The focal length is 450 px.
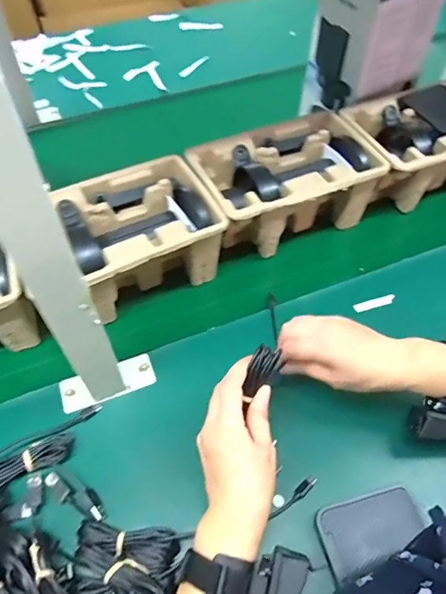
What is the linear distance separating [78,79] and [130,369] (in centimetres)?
64.2

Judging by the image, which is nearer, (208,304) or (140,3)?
(208,304)

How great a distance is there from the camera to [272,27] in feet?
3.29

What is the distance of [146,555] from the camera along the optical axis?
15.52 inches

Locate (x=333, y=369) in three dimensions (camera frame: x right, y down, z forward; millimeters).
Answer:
(106, 70, 431)

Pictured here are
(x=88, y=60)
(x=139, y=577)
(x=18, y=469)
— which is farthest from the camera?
(x=88, y=60)

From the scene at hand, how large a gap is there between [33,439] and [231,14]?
98.8 cm

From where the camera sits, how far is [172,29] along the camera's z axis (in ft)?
3.36

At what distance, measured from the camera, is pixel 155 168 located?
563 millimetres

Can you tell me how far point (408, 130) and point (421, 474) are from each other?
0.45m

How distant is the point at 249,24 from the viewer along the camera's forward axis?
3.342 feet

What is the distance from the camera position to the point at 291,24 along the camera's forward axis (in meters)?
0.98

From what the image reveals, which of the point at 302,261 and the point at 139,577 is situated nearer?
the point at 139,577

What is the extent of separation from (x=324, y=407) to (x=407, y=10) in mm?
519

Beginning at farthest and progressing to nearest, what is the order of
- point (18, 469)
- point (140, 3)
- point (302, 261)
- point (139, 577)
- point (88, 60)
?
point (140, 3)
point (88, 60)
point (302, 261)
point (18, 469)
point (139, 577)

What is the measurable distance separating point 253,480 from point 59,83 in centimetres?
79.9

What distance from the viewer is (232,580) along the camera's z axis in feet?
1.07

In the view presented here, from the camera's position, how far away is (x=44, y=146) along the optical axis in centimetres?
84.3

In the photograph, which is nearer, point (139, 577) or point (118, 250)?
point (139, 577)

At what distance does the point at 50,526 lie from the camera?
419mm

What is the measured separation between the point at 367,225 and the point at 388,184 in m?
0.06

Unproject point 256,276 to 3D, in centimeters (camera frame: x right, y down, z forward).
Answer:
(4.6, -2.8, 62.4)

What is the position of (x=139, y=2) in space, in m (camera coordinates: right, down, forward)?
(-0.354, -1.242, 1.901)
